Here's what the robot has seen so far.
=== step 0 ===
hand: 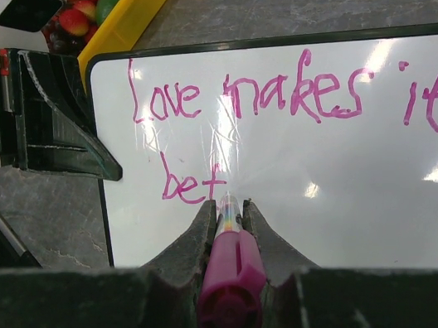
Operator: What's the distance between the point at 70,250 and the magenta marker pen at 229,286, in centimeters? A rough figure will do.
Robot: 38 cm
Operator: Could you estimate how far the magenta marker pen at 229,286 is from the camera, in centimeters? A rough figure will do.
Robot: 7 cm
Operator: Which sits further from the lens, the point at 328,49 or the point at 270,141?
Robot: The point at 270,141
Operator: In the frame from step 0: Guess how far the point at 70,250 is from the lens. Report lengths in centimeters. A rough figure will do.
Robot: 40 cm
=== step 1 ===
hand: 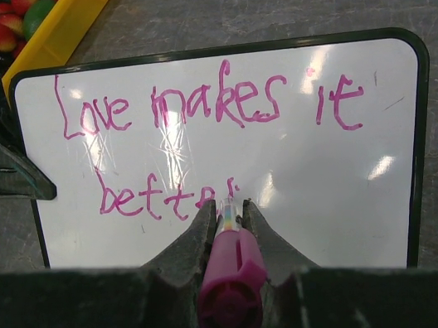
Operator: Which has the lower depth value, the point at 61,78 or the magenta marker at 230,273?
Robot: The magenta marker at 230,273
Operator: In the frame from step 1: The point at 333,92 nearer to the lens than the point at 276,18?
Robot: Yes
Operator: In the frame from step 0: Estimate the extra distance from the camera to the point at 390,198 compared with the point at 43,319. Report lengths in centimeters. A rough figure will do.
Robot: 15 cm
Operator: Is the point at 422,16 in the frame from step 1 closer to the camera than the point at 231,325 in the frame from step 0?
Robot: No
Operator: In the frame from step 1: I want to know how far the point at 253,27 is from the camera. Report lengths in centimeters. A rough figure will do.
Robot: 41 cm
